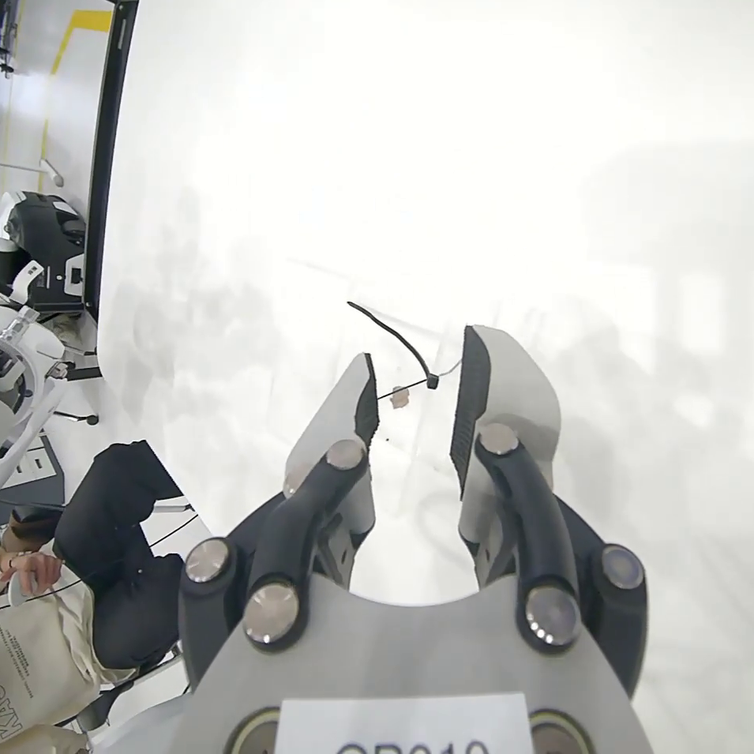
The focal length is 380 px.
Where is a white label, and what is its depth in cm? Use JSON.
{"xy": [492, 723], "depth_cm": 4.7}
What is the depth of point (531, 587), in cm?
6.0
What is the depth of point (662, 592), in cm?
14.8
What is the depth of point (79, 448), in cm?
191.4
